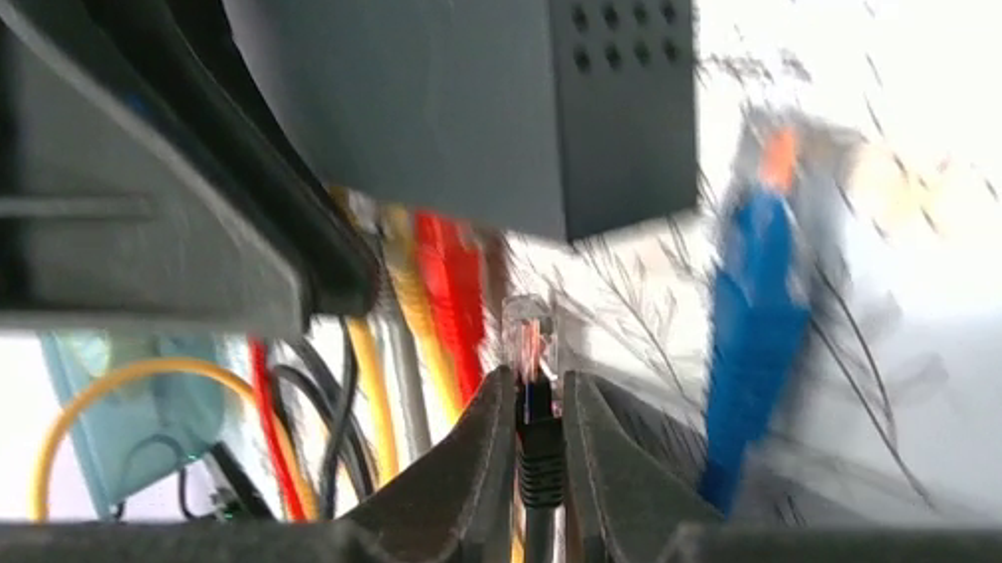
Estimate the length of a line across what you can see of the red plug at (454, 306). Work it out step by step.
Real size ≈ 1.0 cm
Edges: (432, 307), (481, 305)
Size in the image = √((481 − 432)² + (307 − 305)²) = 49 px
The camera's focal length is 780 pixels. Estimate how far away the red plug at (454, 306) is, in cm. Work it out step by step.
Depth = focal length × real size ÷ size in the image = 780 × 1.0 ÷ 49 = 15.9 cm
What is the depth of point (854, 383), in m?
0.100
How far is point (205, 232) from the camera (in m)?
0.136
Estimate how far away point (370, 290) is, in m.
0.149
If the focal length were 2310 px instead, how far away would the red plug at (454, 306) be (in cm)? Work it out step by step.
Depth = focal length × real size ÷ size in the image = 2310 × 1.0 ÷ 49 = 47.1 cm
